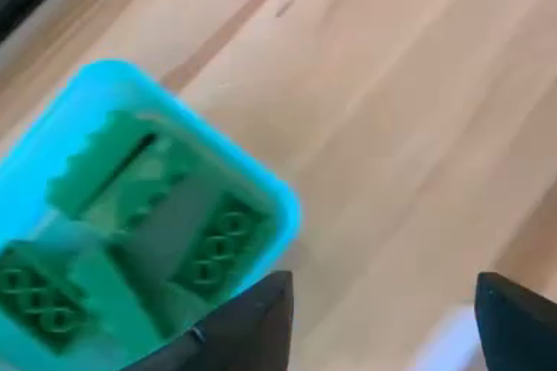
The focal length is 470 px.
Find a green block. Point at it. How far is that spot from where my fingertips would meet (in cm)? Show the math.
Where the fingertips would meet: pixel (393, 296), depth ≈ 11.0 cm
Green block: pixel (21, 282), depth ≈ 25.9 cm
Forward = object depth - fingertip depth = 25.9 - 11.0 = 14.9 cm
Right of the fingertips ≈ -19.2 cm
Down from the fingertips ≈ 1.9 cm
Straight-line distance = √(forward² + right² + down²) = √(14.9² + (-19.2)² + 1.9²) = 24.4 cm
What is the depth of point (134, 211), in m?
0.27
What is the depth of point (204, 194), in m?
0.28
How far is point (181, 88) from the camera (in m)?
0.29
